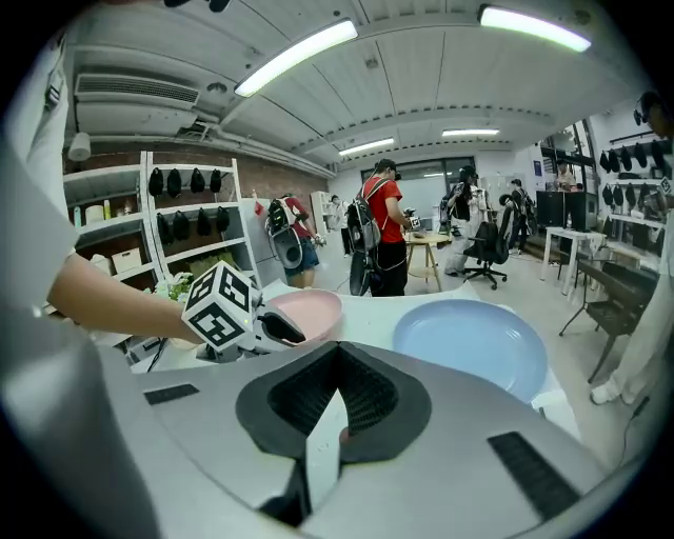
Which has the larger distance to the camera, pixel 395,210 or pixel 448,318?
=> Pixel 395,210.
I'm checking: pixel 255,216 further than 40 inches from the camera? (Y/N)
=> Y.
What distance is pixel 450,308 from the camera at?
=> ~11.6 inches.
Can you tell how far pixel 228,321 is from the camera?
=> ~6.0 inches.
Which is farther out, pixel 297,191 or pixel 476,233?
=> Pixel 297,191.
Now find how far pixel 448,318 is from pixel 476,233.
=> ~86.9 inches.
